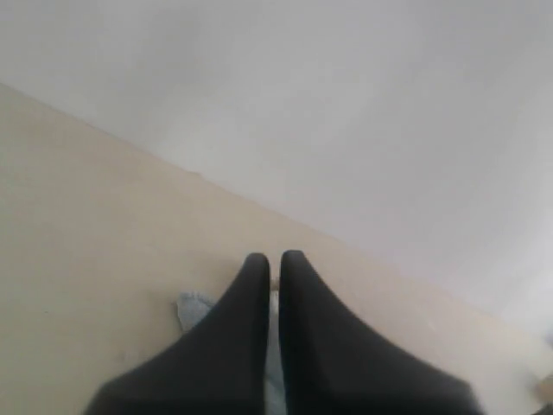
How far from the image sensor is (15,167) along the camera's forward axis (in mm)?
457

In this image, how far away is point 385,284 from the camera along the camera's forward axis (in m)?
0.90

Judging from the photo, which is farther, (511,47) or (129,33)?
(511,47)

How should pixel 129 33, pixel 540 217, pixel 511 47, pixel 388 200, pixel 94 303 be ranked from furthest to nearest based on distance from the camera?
1. pixel 540 217
2. pixel 388 200
3. pixel 511 47
4. pixel 129 33
5. pixel 94 303

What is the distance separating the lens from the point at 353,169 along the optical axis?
0.84 meters

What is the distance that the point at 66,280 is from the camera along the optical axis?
384mm

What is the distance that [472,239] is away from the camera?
1073 millimetres

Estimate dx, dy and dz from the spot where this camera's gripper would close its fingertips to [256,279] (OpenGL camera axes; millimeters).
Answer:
(-6, 11, 23)

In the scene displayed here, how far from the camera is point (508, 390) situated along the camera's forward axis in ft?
2.57

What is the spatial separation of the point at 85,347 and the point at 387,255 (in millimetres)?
784

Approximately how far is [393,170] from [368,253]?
0.715ft

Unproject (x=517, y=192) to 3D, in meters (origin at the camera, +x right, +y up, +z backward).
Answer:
(0.579, -0.010, -1.027)

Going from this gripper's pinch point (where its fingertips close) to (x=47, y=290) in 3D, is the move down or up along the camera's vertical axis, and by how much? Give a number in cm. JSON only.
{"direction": "down", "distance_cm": 5.4}

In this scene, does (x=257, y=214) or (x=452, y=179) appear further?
(x=452, y=179)

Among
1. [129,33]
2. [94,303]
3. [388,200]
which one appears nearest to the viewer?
[94,303]

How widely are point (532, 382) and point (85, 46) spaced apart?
1.03m

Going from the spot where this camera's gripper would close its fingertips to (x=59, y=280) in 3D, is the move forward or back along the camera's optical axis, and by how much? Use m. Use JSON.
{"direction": "forward", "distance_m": 0.259}

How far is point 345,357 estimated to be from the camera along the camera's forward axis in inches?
2.56

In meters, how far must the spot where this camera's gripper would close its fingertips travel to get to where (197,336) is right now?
0.05

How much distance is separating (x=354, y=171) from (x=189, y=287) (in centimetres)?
46.3

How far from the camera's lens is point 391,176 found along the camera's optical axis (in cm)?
87.3

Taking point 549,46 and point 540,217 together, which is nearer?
point 549,46

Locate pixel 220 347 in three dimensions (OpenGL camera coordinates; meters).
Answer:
(-0.009, -0.025, -0.068)

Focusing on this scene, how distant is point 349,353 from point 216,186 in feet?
2.29

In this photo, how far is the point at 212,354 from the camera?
0.07 m

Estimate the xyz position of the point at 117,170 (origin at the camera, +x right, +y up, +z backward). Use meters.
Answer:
(-0.214, 0.024, -0.583)

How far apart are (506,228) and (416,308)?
1.256ft
